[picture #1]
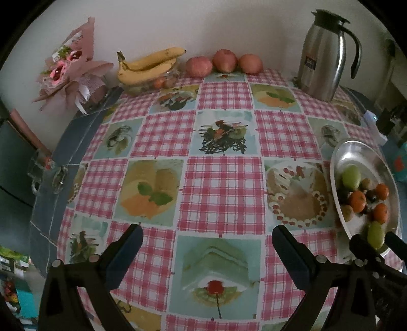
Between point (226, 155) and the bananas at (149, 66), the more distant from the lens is the bananas at (149, 66).
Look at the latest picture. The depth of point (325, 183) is twenty-one centimetres.
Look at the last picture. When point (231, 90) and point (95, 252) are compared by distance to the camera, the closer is point (95, 252).
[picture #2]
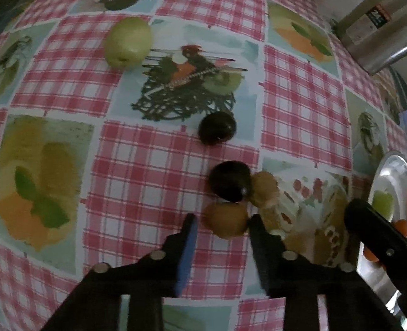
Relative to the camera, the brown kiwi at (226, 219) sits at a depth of twelve centimetres.
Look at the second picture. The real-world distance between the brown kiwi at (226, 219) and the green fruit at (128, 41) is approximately fourteen centimetres.
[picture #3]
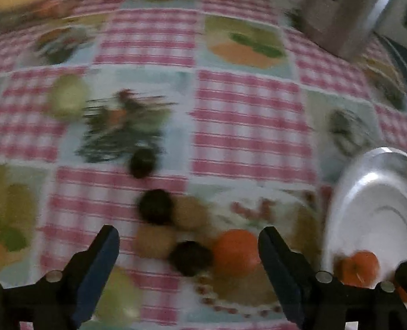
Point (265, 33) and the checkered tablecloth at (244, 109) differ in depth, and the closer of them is the checkered tablecloth at (244, 109).
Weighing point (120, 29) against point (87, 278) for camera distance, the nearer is point (87, 278).
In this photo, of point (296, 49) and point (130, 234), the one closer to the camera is point (130, 234).
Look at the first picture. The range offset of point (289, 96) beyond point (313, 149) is seven centimetres.
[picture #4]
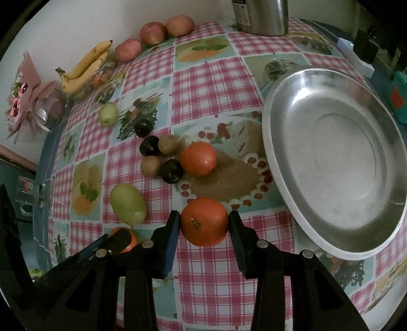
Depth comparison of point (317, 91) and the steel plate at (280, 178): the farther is point (317, 91).
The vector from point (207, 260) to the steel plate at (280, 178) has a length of eleven centimetres.
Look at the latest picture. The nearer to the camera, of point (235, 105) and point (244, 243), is point (244, 243).
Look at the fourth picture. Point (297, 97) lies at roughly fifteen centimetres from the camera.
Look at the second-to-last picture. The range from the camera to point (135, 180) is nineteen centimetres.
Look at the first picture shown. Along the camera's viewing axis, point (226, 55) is thirty-five centimetres out.
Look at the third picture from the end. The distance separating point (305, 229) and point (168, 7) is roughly twenty-seven centimetres.
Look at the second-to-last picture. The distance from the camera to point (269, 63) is twenty-six centimetres.
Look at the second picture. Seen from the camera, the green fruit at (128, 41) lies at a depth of eleven centimetres.
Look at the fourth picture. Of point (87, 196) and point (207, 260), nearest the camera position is point (207, 260).
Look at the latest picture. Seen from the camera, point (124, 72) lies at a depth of thirty centimetres.
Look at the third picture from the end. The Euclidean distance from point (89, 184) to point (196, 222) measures eight centimetres.
